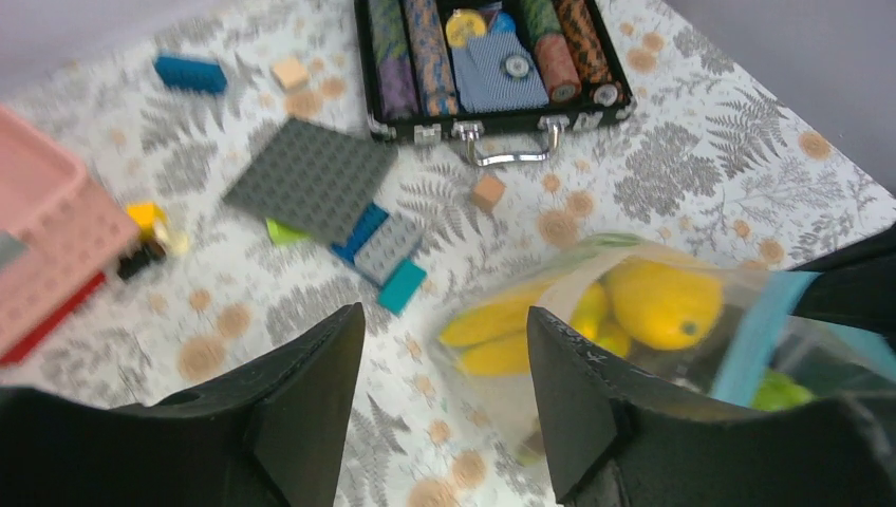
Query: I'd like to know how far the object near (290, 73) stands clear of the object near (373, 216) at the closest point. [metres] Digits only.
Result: 0.172
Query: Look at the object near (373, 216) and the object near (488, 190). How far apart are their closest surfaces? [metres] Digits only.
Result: 0.088
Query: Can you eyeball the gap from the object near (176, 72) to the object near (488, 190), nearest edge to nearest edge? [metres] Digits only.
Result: 0.296
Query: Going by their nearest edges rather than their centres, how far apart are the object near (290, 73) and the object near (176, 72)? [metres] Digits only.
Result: 0.051
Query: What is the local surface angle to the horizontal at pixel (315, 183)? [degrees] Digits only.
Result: 12
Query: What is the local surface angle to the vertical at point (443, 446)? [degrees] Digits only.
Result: 90
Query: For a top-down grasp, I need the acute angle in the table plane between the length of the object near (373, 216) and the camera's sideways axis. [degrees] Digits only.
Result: 58
